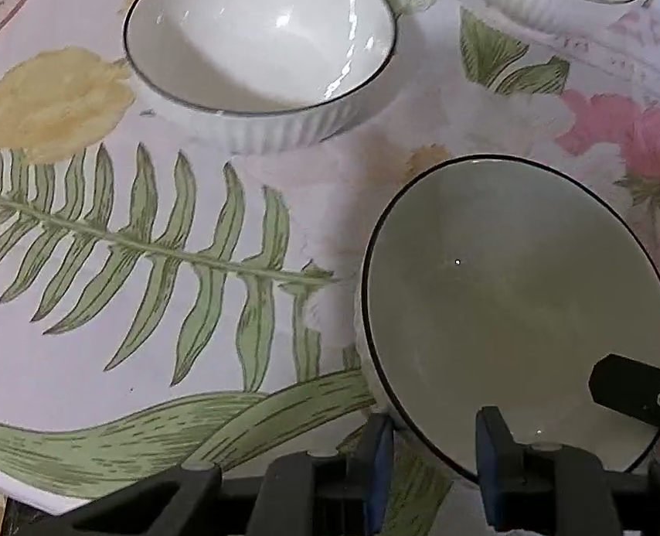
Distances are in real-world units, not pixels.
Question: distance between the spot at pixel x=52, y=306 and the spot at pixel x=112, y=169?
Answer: ~7.1 cm

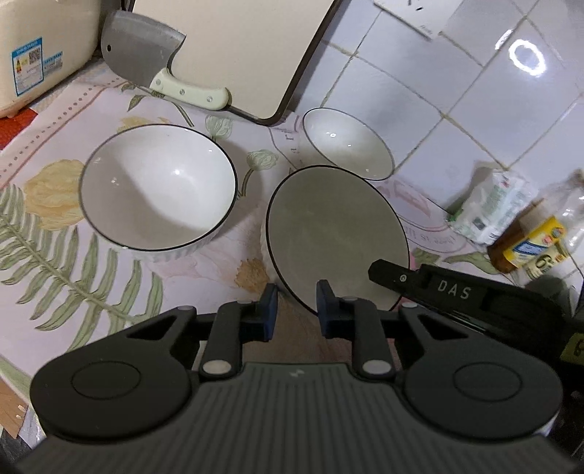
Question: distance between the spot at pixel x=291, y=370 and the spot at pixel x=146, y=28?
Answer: ~41.0 cm

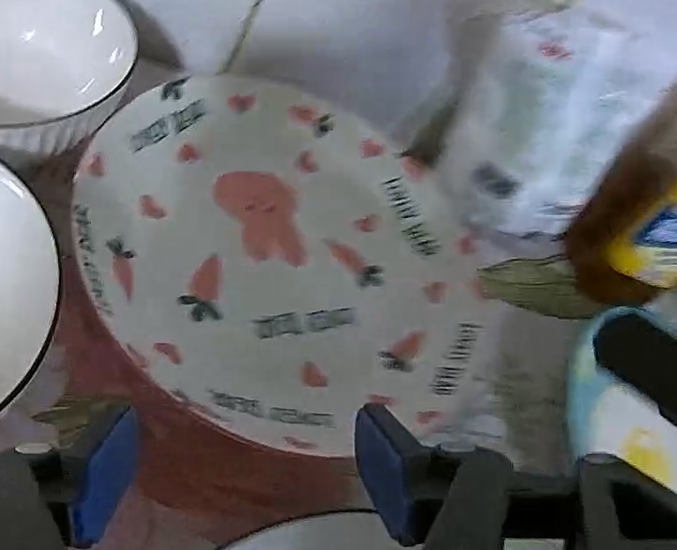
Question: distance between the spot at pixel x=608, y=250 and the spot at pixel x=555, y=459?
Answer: ~15.5 cm

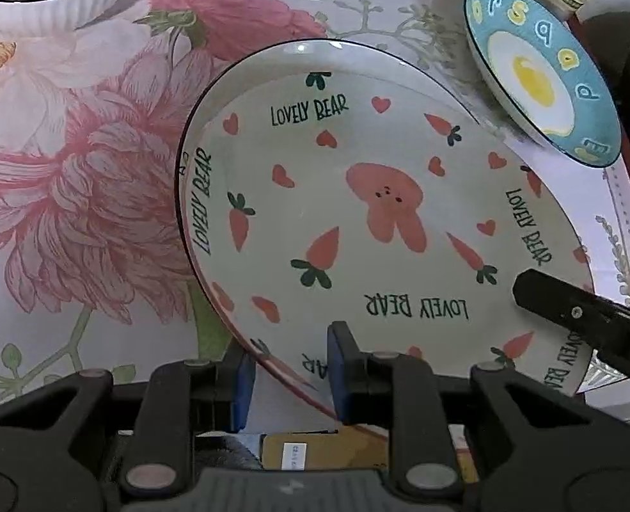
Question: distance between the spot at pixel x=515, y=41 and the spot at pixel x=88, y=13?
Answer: ~37.7 cm

